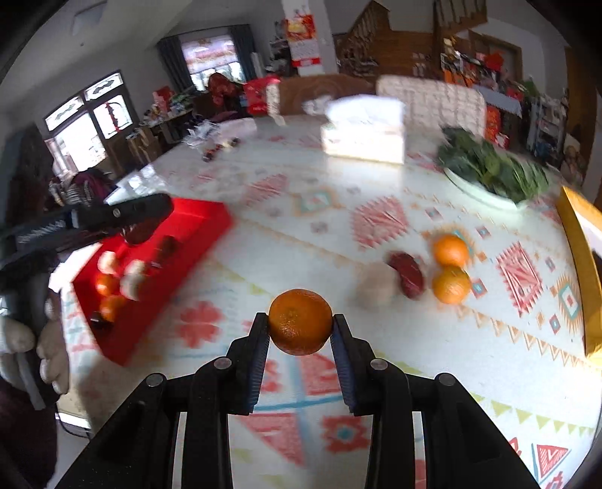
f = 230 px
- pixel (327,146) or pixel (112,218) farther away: pixel (327,146)
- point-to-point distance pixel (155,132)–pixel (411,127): 473 cm
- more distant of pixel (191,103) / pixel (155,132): pixel (155,132)
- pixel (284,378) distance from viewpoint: 16 cm
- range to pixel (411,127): 48 cm
